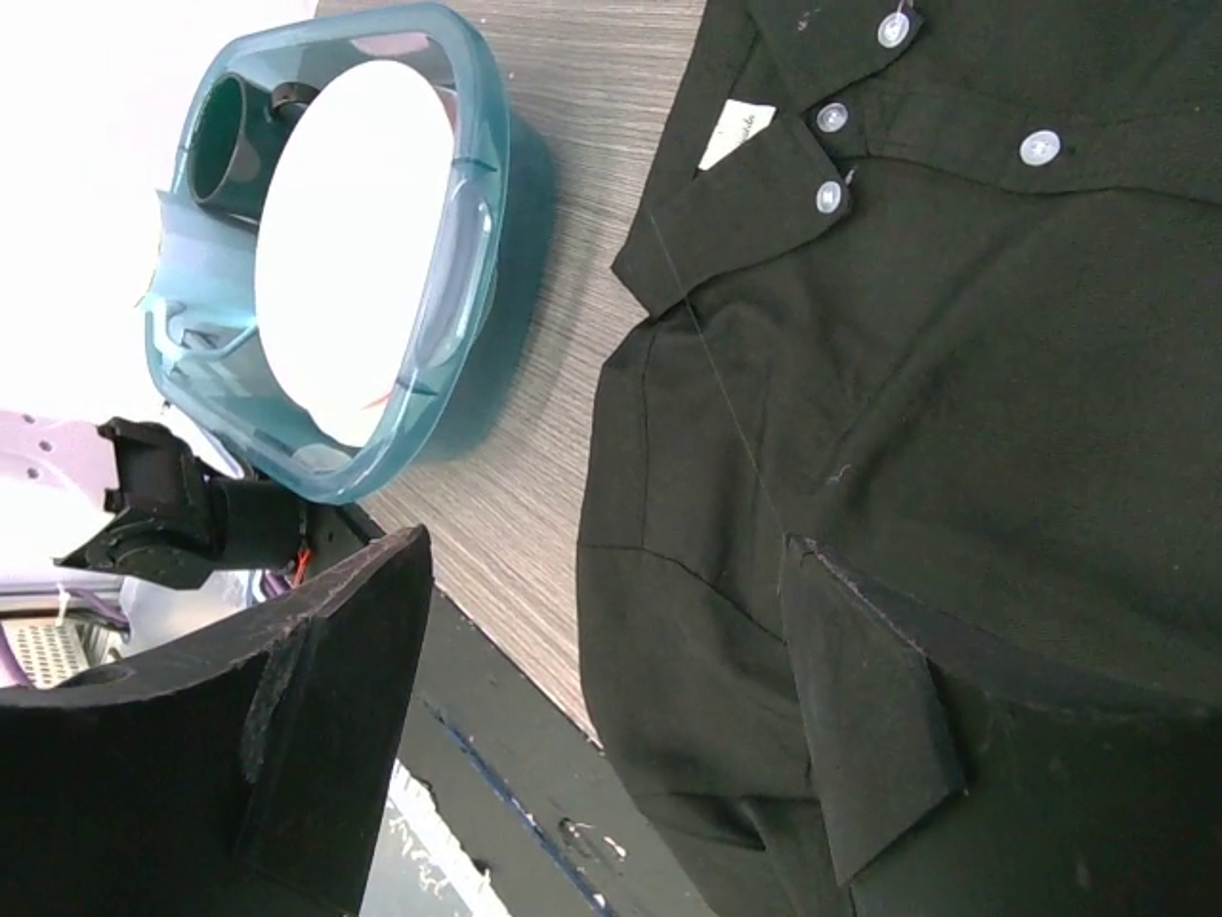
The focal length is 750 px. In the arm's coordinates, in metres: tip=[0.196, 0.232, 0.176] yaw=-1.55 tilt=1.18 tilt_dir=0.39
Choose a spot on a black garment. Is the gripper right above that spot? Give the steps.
Black garment: at (940, 501)
Going straight down, the gripper lands at: (889, 567)
Offset right in the image ≈ 0.018 m
Offset up in the image ≈ 0.023 m
Image right, in the arm's axes = (cos(yaw), sin(yaw)) = (cos(-1.55), sin(-1.55)) = (0.021, -1.000)
Image up, in the arm's axes = (-sin(yaw), cos(yaw)) = (1.000, 0.021)
Move = offset right × image right + offset up × image up = 0.018 × (0.021, -1.000) + 0.023 × (1.000, 0.021) = (0.023, -0.018) m
New position = tip + move = (0.196, 0.232) + (0.023, -0.018) = (0.219, 0.214) m
Distance to move = √(0.023² + (-0.018)²) = 0.029 m
Lined up (within 0.02 m)? 0.029 ≥ 0.02, so no
